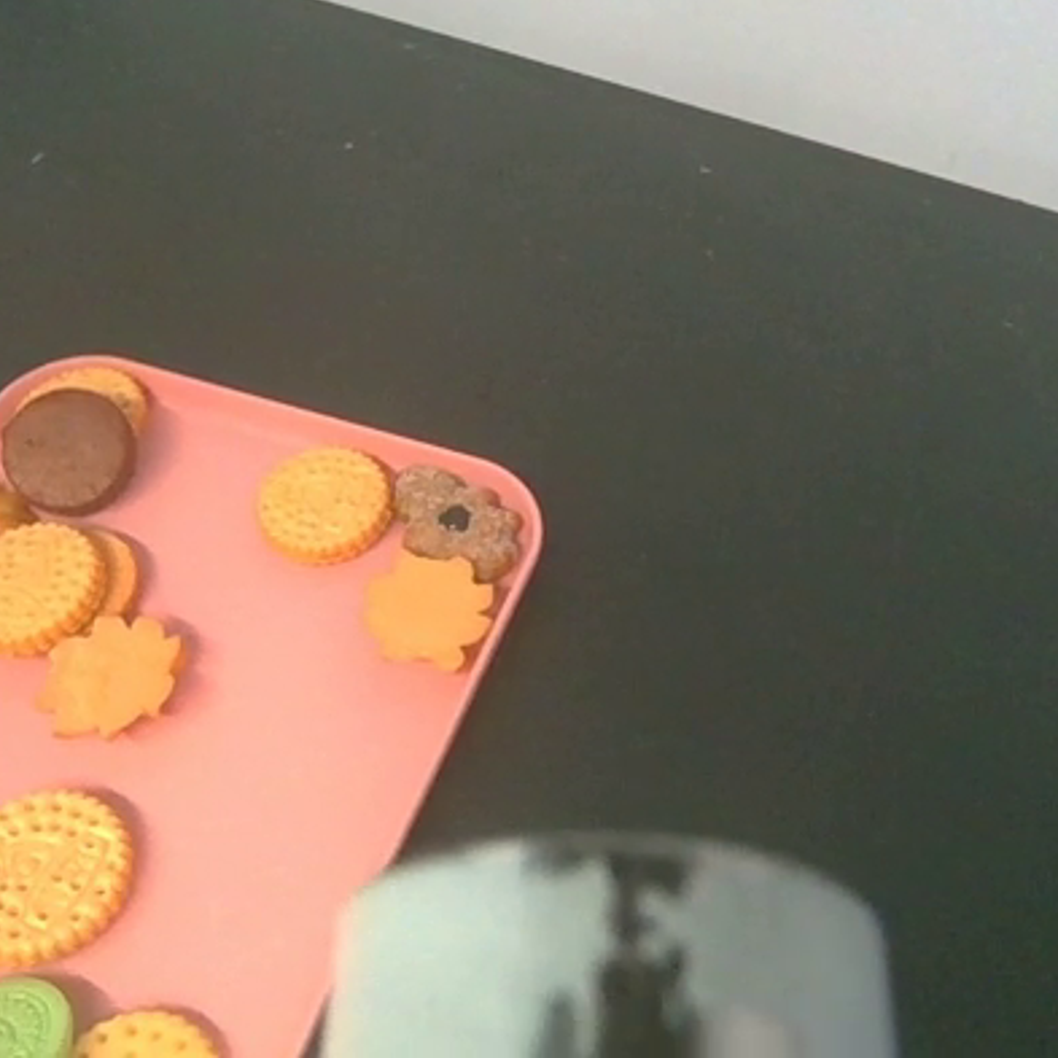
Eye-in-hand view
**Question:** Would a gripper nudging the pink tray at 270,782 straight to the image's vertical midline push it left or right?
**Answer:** right

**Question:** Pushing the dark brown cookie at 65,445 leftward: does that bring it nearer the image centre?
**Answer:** no

